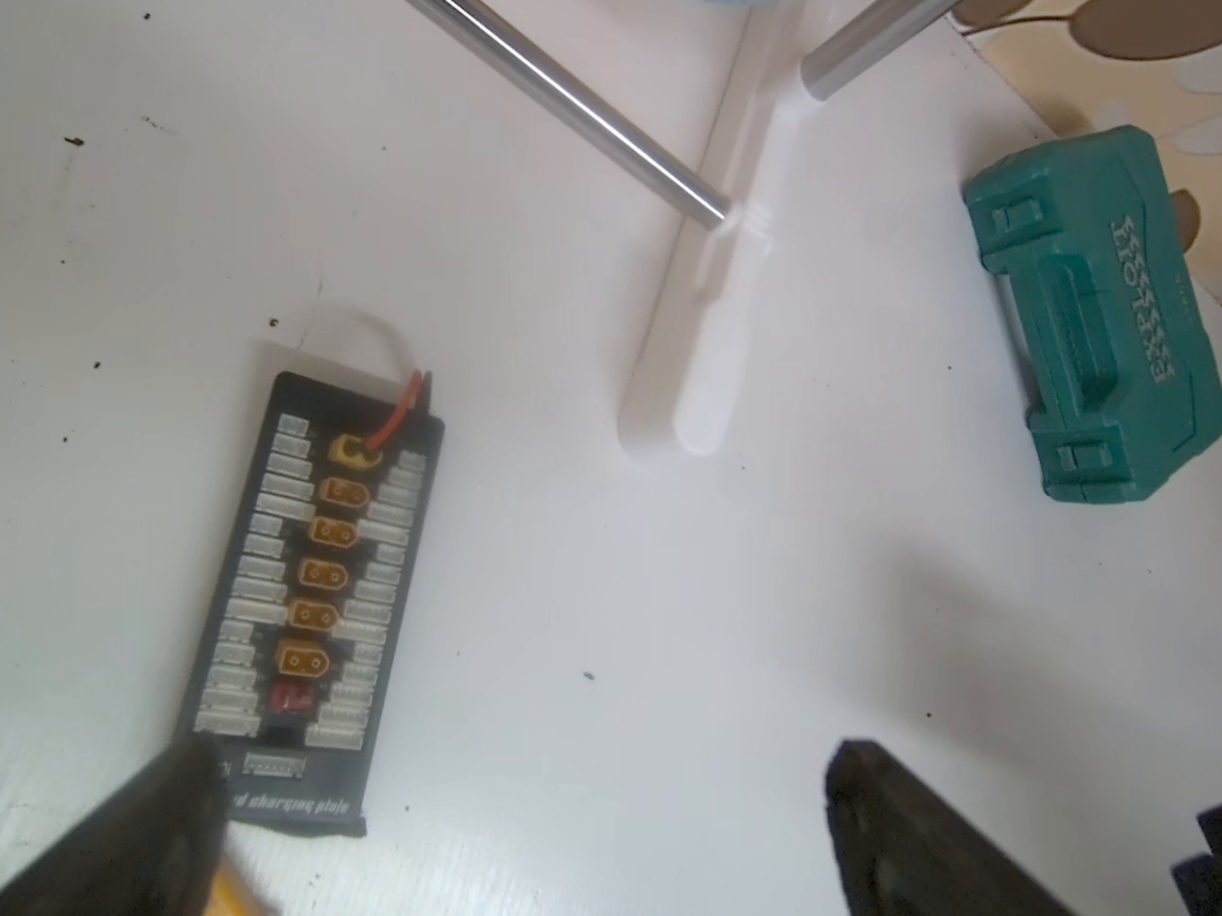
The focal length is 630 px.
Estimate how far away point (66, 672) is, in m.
0.207
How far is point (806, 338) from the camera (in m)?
0.379
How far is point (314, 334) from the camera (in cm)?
25.3
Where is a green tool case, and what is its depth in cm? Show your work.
Pixel: (1070, 210)
Edges: (1052, 143), (1149, 494)
Size in pixels = √((1149 − 1052)² + (494 − 143)²) = 364 px
True size ≈ 24.0 cm
Depth = focal length × true size / size in pixels = 630 × 24.0 / 364 = 41.5 cm
